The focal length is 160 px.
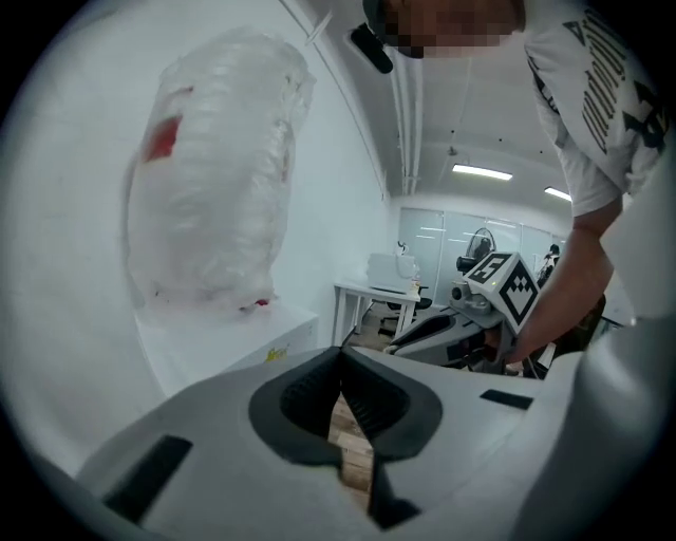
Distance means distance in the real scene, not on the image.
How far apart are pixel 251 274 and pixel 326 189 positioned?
76.7cm

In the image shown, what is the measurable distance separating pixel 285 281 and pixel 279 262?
9.5 cm

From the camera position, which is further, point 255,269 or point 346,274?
point 346,274

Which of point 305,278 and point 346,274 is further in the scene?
point 346,274

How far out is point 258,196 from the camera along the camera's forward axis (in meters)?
0.184

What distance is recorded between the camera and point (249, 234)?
192 millimetres

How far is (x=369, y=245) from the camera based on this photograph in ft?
6.206

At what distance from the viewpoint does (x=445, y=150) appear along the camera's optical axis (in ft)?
7.564

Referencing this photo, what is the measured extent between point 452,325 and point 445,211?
383.8 cm

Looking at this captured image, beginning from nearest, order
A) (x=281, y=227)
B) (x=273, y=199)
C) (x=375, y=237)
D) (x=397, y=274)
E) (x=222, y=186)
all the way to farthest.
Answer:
(x=222, y=186) < (x=273, y=199) < (x=281, y=227) < (x=397, y=274) < (x=375, y=237)

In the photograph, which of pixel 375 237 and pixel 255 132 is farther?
pixel 375 237

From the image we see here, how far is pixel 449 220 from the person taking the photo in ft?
9.795

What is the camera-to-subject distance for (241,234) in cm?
18.0

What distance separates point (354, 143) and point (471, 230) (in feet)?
10.805

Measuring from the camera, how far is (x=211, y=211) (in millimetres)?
139

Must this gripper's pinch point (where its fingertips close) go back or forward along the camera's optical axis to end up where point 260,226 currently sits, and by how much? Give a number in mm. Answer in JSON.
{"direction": "forward", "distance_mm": 95}

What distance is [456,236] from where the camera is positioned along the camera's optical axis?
2.949 metres

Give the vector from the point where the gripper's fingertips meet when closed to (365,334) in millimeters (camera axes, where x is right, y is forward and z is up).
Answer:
(344, 1808, -761)

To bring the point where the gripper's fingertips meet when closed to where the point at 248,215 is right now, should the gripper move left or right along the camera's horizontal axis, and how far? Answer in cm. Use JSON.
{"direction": "left", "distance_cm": 12.1}

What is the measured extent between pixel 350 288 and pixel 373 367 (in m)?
1.087

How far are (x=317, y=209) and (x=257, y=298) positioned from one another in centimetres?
65.8

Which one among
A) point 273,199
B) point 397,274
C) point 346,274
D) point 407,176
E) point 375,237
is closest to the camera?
point 273,199

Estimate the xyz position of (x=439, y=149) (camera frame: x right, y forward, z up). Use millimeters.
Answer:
(1965, 2331, 2335)

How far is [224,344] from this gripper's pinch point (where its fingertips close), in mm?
164

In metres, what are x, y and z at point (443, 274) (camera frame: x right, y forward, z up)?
(2.267, 3.085, -0.088)

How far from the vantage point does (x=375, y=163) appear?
1664 millimetres

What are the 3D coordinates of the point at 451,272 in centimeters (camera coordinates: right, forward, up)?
(244.3, 301.7, -4.2)
